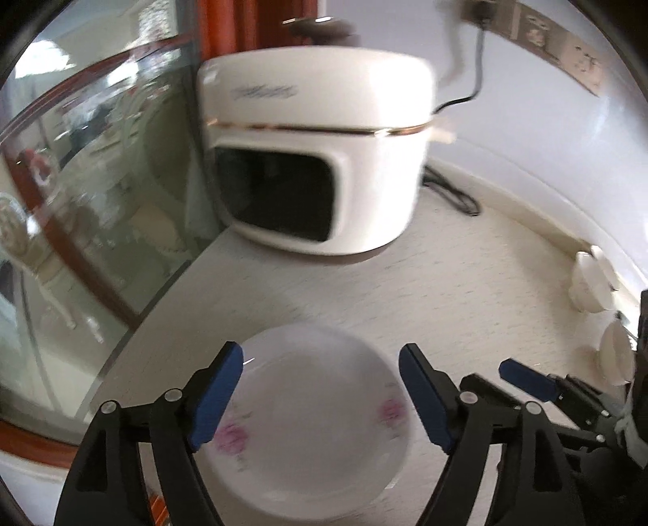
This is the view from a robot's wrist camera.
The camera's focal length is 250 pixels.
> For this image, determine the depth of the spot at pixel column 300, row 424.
Roughly 184 millimeters.
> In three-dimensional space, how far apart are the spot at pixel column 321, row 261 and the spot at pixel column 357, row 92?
Roughly 193 millimeters.
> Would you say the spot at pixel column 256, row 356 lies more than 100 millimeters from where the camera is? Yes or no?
Yes.
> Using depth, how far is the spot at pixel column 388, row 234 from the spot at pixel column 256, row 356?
Roughly 173 millimeters.
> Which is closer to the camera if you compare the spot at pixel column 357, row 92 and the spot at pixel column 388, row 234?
The spot at pixel column 357, row 92.
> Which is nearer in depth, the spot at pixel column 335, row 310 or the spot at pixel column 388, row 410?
The spot at pixel column 388, row 410.
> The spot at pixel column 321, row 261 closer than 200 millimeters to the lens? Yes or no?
No.
